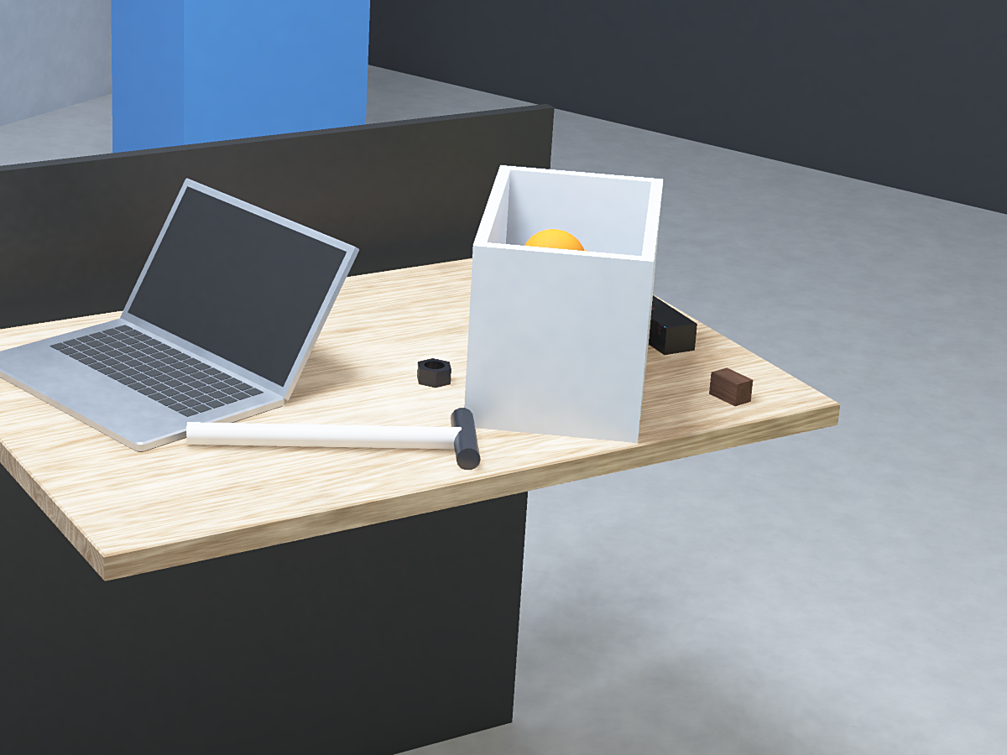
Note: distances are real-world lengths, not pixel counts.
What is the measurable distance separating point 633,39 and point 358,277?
370.3 centimetres

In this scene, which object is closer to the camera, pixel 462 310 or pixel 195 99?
pixel 462 310

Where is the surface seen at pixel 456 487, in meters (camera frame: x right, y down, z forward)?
(-0.051, 0.120, 2.446)

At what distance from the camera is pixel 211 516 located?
2336 millimetres

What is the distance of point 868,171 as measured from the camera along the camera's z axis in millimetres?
6281

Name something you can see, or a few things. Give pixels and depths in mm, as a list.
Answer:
- hammer [347, 436]: 2494 mm
- laptop [195, 326]: 2714 mm

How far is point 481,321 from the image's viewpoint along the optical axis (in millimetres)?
2528

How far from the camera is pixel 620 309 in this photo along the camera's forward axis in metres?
2.51

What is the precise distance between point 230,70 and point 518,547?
1.87 meters

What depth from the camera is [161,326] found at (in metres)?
2.75

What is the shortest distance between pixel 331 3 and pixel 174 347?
2425mm

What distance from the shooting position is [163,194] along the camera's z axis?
2.90 meters

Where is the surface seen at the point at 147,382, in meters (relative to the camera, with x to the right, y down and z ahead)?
(-0.412, 0.006, 2.611)

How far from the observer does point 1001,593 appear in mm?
4063

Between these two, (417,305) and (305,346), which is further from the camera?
(417,305)

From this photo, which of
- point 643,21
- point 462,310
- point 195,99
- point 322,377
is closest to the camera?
point 322,377

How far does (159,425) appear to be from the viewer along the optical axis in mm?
2506

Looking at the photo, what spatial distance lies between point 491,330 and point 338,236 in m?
0.59
